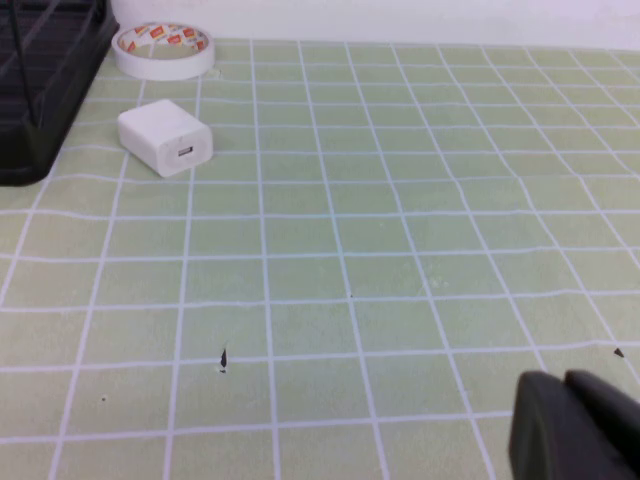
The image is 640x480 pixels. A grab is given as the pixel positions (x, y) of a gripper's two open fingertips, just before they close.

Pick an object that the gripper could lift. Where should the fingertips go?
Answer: [[123, 168], [213, 135]]

